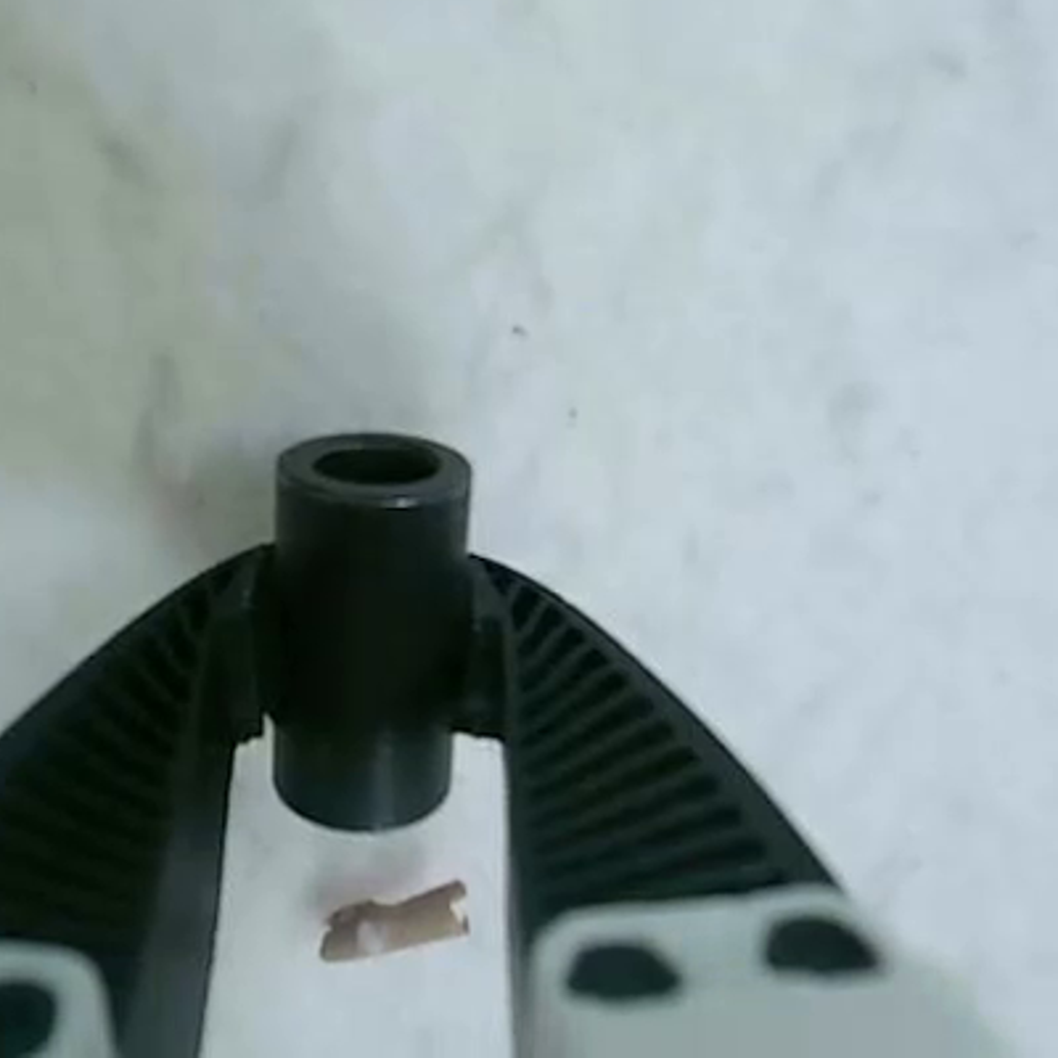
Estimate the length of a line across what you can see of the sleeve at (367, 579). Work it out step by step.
Actual size ≈ 4.1 cm
Edge pixels: (367, 432), (367, 831)
Size in the image = 831 − 432 = 399 px
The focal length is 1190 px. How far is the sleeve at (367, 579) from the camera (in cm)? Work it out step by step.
Depth = focal length × actual size ÷ size in the image = 1190 × 4.1 ÷ 399 = 12.2 cm
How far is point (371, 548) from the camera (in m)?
0.11
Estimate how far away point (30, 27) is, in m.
0.12
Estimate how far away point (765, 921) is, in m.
0.08
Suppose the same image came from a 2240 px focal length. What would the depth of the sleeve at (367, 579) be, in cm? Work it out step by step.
Depth = focal length × actual size ÷ size in the image = 2240 × 4.1 ÷ 399 = 23.0 cm
